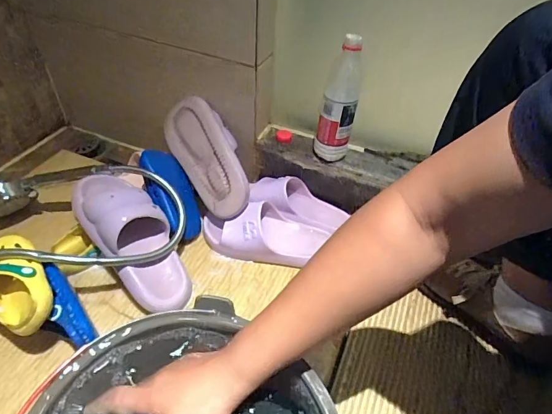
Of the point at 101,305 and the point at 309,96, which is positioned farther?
the point at 309,96

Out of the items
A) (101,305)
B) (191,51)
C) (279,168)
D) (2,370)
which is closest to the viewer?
(2,370)

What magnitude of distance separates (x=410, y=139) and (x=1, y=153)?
847 mm

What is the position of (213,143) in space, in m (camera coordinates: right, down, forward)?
(-0.113, -0.116, 0.705)

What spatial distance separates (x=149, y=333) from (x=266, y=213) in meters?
0.347

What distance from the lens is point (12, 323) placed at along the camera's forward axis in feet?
1.669

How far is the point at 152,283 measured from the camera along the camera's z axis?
0.608 metres

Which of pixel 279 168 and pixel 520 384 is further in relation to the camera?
pixel 279 168

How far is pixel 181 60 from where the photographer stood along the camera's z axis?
745 mm

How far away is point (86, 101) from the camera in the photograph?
91.7 centimetres

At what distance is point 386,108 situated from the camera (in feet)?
2.312

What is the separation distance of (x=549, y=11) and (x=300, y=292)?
35.7cm

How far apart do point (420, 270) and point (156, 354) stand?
27.7cm

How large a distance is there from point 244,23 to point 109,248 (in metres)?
0.411

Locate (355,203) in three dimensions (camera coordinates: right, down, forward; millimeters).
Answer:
(154, -7, 767)

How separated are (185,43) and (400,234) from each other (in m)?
0.553

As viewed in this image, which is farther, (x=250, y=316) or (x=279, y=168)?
(x=279, y=168)

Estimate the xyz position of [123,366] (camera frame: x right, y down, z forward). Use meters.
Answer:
(-0.154, 0.160, 0.395)

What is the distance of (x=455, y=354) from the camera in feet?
1.907

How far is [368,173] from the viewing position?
72.6cm

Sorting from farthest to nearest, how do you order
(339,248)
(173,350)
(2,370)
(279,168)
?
(279,168) > (2,370) > (173,350) > (339,248)

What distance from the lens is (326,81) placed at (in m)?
0.782

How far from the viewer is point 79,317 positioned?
0.523 m
